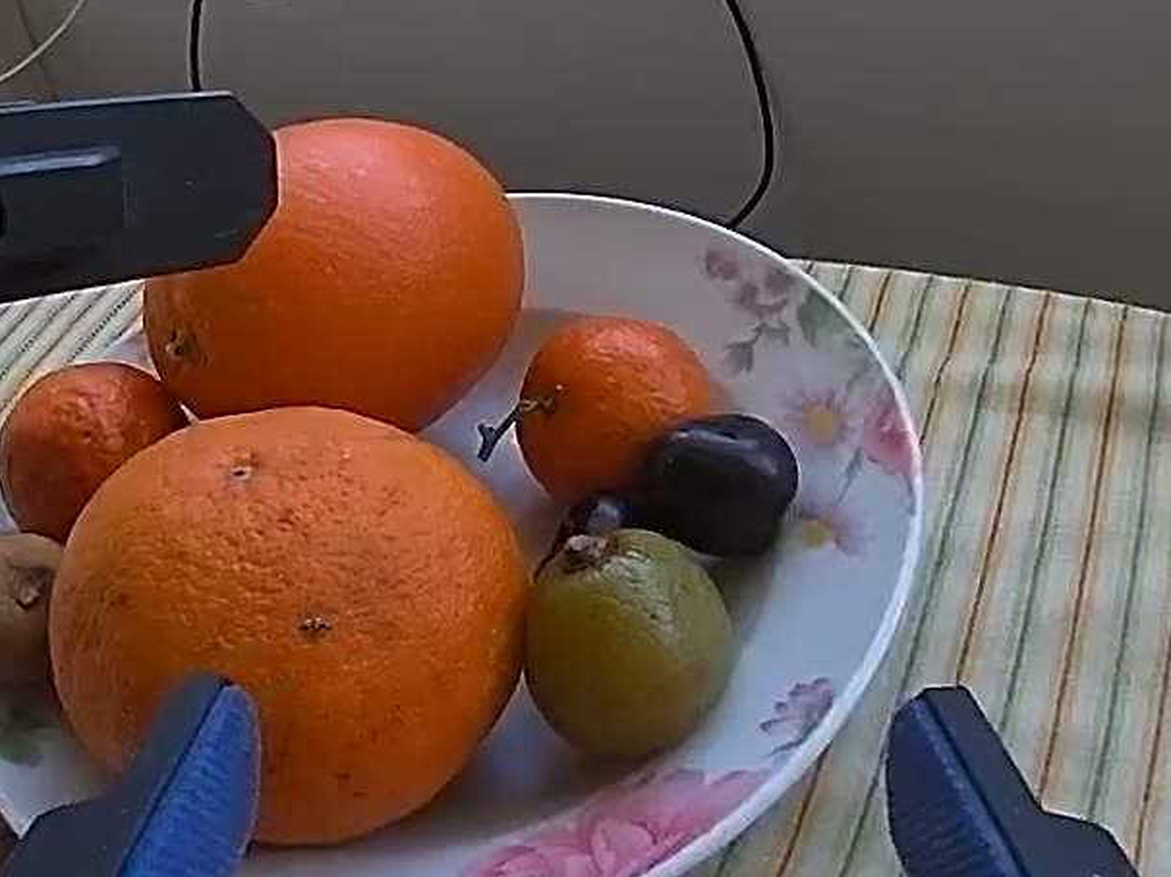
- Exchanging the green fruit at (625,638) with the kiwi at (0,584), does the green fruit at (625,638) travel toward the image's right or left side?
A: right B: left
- B
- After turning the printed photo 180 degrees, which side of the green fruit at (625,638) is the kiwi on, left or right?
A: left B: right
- B
